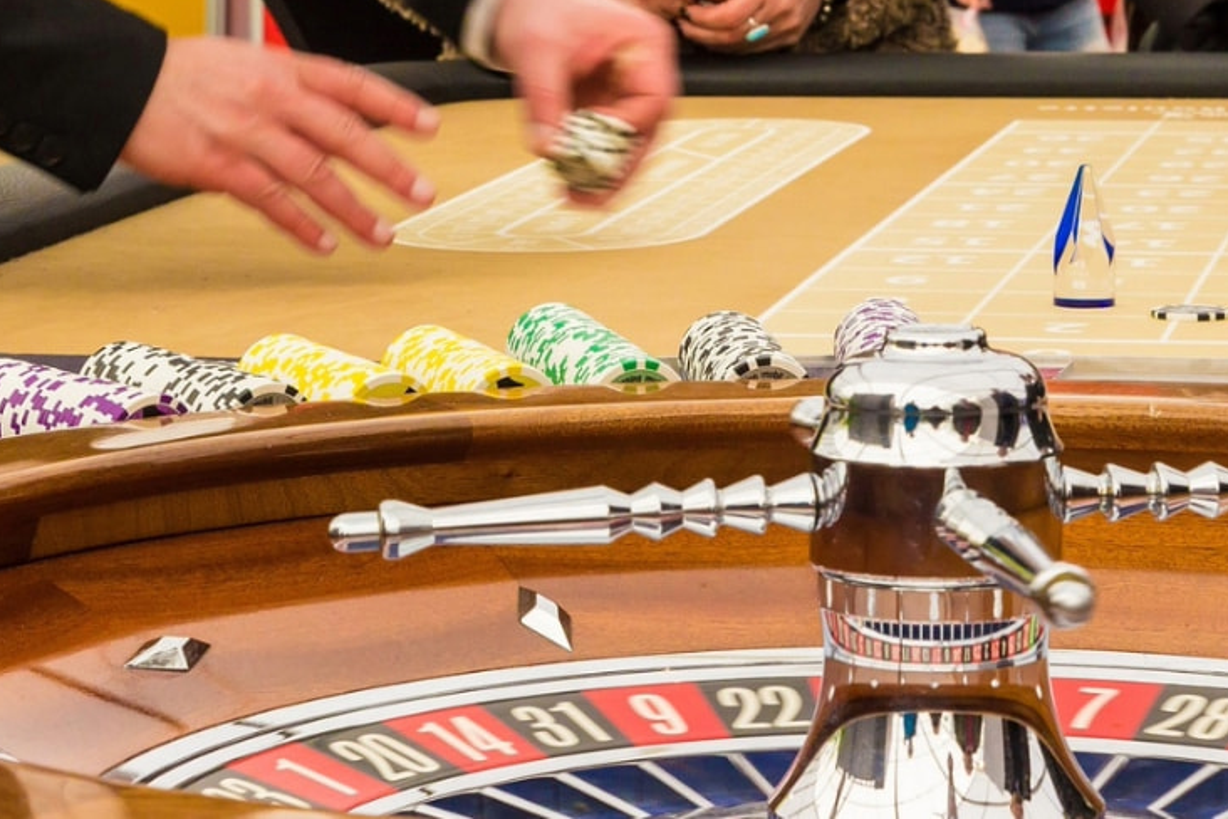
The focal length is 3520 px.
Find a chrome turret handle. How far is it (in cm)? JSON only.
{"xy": [593, 517], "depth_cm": 100.6}
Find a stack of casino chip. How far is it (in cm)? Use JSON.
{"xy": [187, 380], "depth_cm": 142.7}
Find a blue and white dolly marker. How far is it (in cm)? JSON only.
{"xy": [1084, 250], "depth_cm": 190.9}
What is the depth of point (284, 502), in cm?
123.0
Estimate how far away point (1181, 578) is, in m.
1.229
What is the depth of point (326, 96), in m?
1.833
